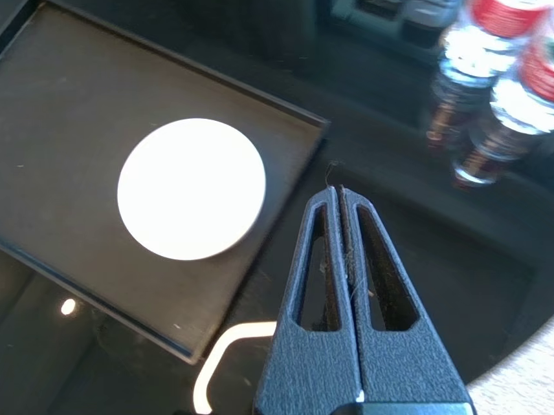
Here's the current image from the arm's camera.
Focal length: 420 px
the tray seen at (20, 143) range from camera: 435 mm
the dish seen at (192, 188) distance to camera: 376 mm
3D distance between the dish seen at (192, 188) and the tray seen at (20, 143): 197 mm
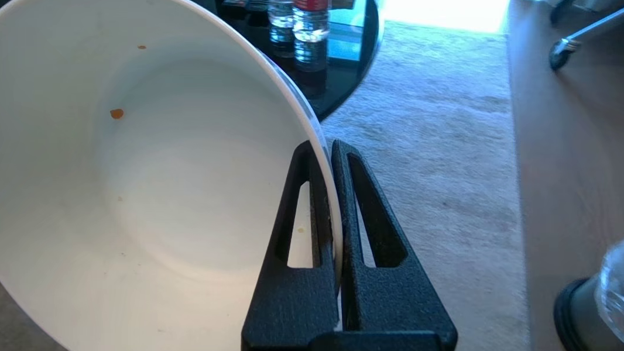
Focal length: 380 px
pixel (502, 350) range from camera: 772 mm
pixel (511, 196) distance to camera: 1016 mm
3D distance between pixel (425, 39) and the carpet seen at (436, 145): 588 mm
